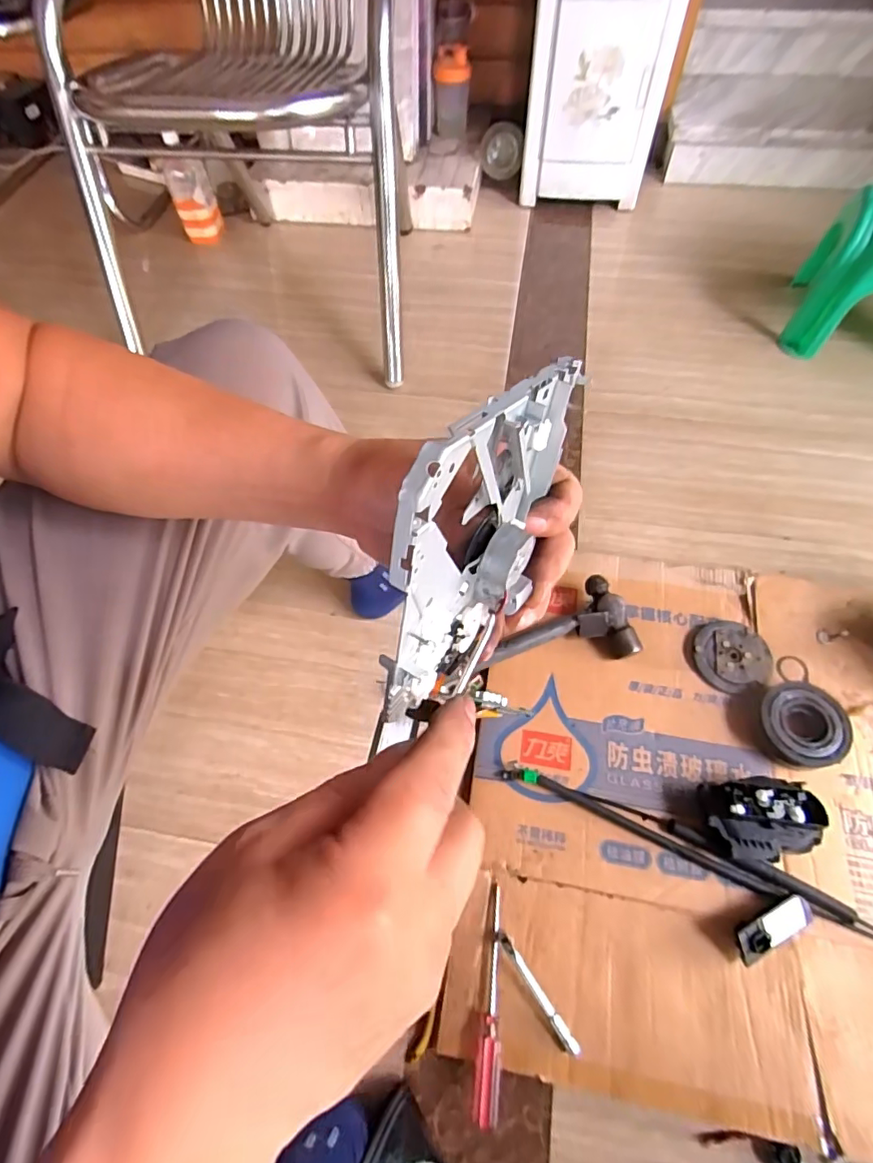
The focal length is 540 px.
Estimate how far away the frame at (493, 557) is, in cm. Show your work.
Edges: (578, 361), (371, 756)
Actual size across the line of sight: about 17.1 cm
Size in pixels = sqrt((578 - 371)^2 + (756 - 361)^2) = 446 px
Depth = focal length * actual size / size in pixels = 540 * 17.1 / 446 = 20.7 cm
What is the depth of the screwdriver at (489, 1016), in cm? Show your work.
Edges: (495, 881), (484, 1130)
Actual size across the line of sight: about 25.3 cm
Size in pixels = sqrt((495 - 484)^2 + (1130 - 881)^2) = 249 px
Depth = focal length * actual size / size in pixels = 540 * 25.3 / 249 = 54.9 cm
